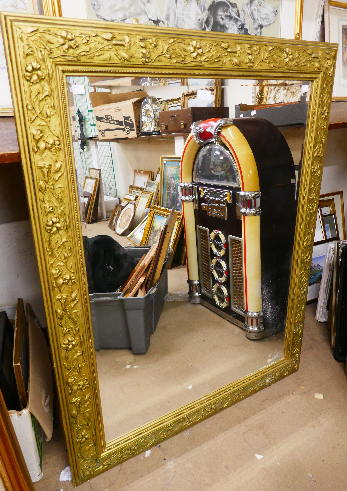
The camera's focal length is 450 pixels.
**Give me the depth of the mirror glass. (Unit: centimetres) Just the number.**
115

**Which sits closer to the camera, point (105, 405) or point (255, 335), in this frame?**
point (105, 405)

**What distance is the cardboard box @ (36, 402) from the camera at, in centimetres? Just the number.**
118

**Report the depth value at point (159, 376). (Unit: centimetres) Just the number.**
129

**Could you check if point (339, 335) is closer to the camera than 90 centimeters?**
no

**what is distance between the mirror glass @ (121, 215) and the cardboard box @ (36, 402)
(Unit: centimetres) Just the number.**
54

